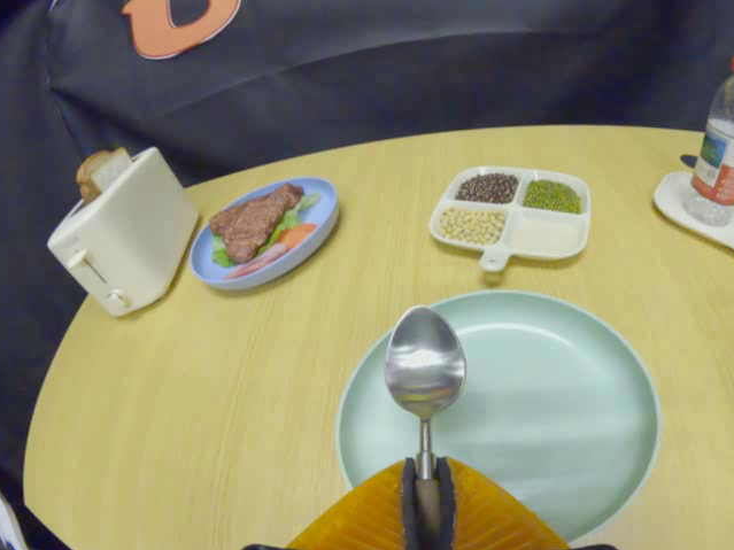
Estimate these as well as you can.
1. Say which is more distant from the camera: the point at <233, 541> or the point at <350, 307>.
the point at <350, 307>
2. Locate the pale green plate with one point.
<546, 421>
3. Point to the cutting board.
I can't see the cutting board here.
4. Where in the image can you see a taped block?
I can't answer that: there isn't a taped block in the photo.
